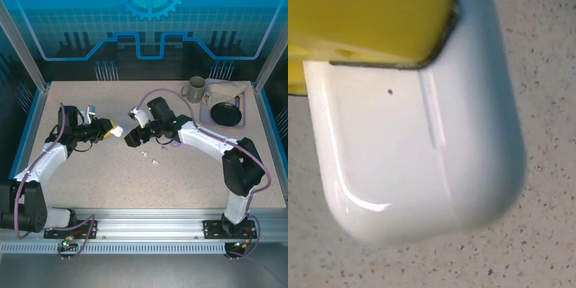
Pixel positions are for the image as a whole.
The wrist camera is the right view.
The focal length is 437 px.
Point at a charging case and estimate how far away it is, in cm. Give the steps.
Pixel: (414, 126)
Endpoints: (311, 121), (509, 78)
Apparent size = sqrt((509 - 311)^2 + (121 - 78)^2) = 203 px
Real size: about 4.2 cm
Distance = focal length * real size / apparent size = 437 * 4.2 / 203 = 9.0 cm
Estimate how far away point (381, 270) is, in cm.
31.5
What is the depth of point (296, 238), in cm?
36.5
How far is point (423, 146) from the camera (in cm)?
8.2
